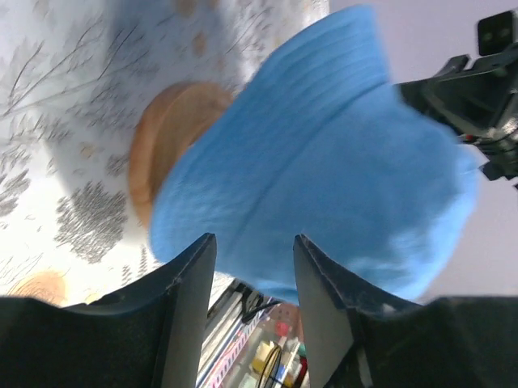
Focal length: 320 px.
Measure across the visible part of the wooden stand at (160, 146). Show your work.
True span ≈ 11.7 cm
Opposite edges: (129, 195), (204, 81)
Span in pixels = √((204 − 129)² + (195 − 81)²) = 136 px
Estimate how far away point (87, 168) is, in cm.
21.4
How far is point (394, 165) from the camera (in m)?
0.18
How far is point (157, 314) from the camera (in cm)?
6.8
